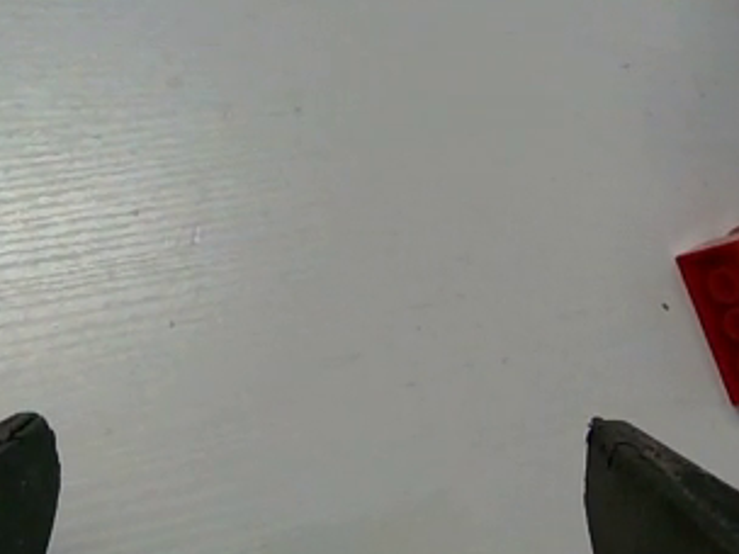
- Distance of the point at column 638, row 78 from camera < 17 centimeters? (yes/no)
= No
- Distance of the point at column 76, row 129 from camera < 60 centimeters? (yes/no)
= Yes
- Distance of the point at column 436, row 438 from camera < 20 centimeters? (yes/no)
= No
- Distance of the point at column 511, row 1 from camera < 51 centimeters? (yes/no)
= Yes
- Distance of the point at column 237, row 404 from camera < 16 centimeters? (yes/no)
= No
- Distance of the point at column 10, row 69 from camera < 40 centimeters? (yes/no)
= Yes
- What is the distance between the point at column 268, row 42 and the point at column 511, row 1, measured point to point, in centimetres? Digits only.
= 10.1
